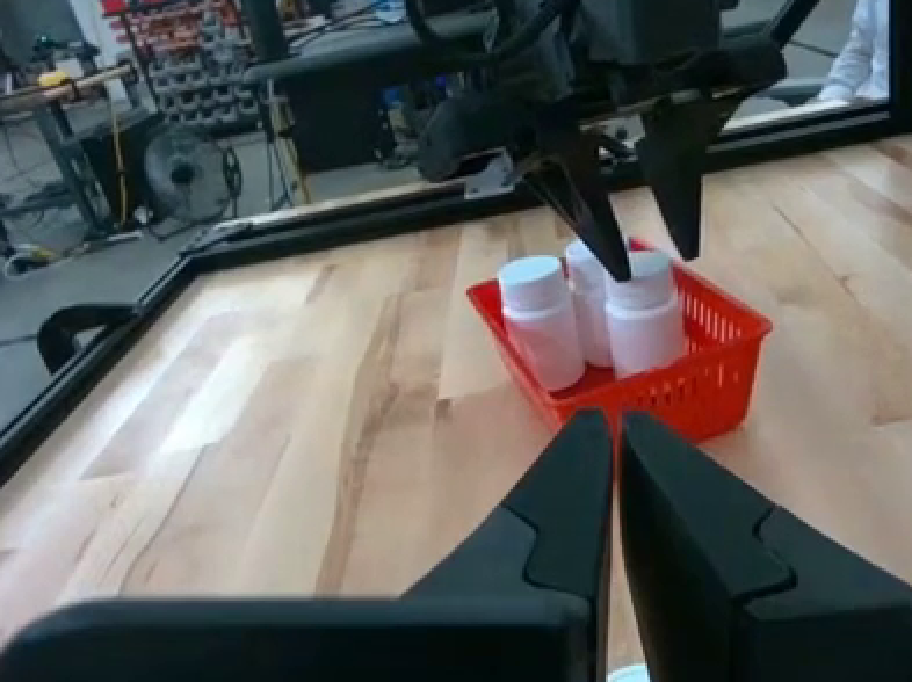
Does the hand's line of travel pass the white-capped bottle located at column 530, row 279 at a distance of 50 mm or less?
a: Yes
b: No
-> b: No
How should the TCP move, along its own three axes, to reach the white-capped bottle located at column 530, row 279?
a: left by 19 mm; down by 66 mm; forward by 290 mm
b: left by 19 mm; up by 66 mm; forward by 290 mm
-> a: left by 19 mm; down by 66 mm; forward by 290 mm
